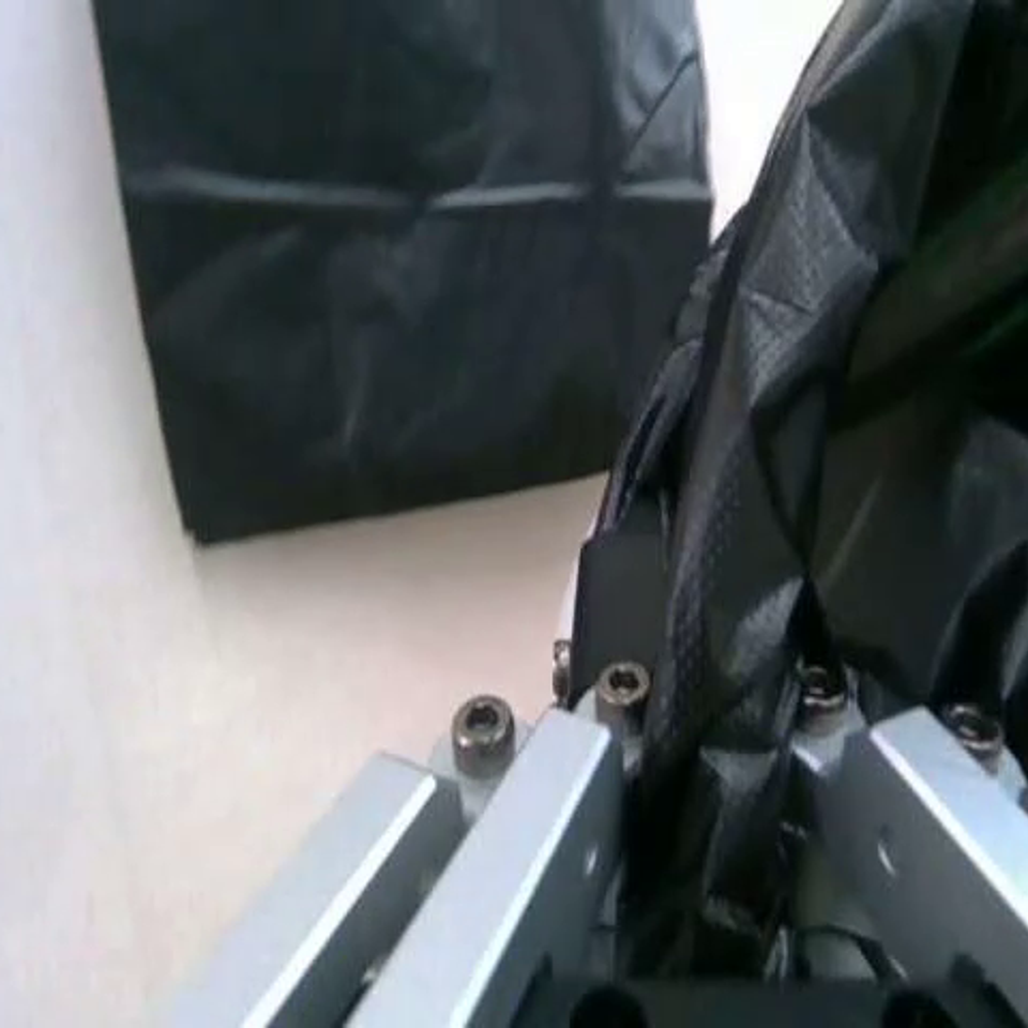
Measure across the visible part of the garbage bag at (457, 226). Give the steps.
True span ≈ 29.6 cm
Edge pixels: (135, 273), (708, 191)
Apparent span = sqrt((708 - 135)^2 + (273 - 191)^2) = 579 px
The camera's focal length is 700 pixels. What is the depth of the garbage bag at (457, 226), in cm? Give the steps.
Depth = focal length * true span / apparent span = 700 * 29.6 / 579 = 35.8 cm
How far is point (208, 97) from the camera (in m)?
0.292
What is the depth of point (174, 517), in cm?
33.4
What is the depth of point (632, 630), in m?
0.109
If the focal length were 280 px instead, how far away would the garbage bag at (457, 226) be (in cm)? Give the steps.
Depth = focal length * true span / apparent span = 280 * 29.6 / 579 = 14.3 cm
